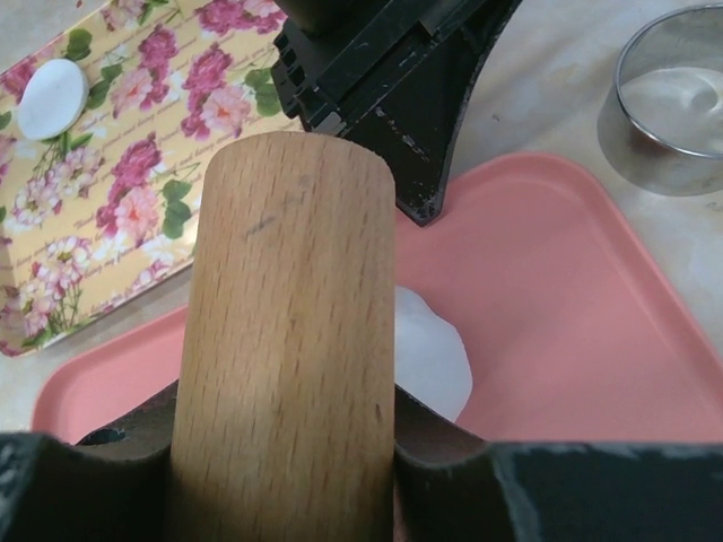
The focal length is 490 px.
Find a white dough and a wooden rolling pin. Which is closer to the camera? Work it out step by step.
White dough: at (57, 89), depth ≈ 33.7 cm
Wooden rolling pin: at (282, 437), depth ≈ 6.7 cm
Compare the depths: 6.7 < 33.7
Closer to the camera: wooden rolling pin
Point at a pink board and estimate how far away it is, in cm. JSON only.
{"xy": [599, 367], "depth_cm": 20.0}
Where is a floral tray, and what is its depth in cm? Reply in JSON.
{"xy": [84, 198], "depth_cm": 30.8}
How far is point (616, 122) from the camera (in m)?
0.20
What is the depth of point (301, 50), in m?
0.17
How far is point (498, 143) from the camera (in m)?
0.24
